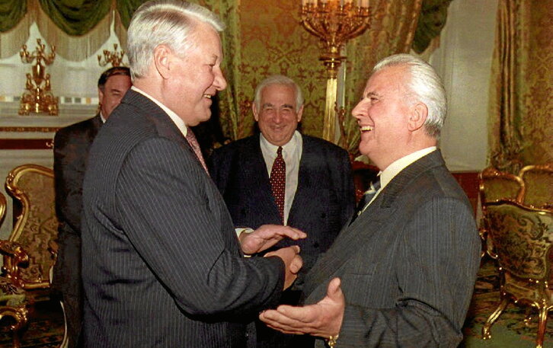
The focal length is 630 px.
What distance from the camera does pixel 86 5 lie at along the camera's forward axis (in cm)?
511

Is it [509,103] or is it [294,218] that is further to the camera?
[509,103]

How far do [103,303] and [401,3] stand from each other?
530cm

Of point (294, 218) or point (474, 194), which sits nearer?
point (294, 218)

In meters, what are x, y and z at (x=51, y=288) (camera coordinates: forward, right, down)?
(3.66, -1.31, 0.66)

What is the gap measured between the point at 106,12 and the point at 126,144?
3.91m

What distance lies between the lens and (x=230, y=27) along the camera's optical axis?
5430 mm

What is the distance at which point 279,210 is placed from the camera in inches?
136

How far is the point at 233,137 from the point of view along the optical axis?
5438 millimetres

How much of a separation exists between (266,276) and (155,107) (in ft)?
1.88

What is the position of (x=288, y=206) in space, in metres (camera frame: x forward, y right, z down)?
(3.48, 0.07, 0.18)

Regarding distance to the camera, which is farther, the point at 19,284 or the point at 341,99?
the point at 341,99

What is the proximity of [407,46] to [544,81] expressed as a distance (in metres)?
1.45

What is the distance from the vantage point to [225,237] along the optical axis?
1.77 meters

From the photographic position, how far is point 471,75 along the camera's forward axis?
275 inches

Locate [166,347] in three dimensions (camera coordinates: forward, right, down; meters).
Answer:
(1.72, -0.30, 0.47)

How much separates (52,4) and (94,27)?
1.33ft

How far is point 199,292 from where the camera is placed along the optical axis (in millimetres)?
1605

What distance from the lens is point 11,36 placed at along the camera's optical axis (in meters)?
5.11

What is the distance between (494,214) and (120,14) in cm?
337

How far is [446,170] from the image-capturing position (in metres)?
1.94

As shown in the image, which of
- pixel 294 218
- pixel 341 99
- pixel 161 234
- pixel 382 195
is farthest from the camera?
pixel 341 99

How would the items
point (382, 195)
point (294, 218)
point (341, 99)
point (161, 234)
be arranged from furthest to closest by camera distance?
point (341, 99), point (294, 218), point (382, 195), point (161, 234)
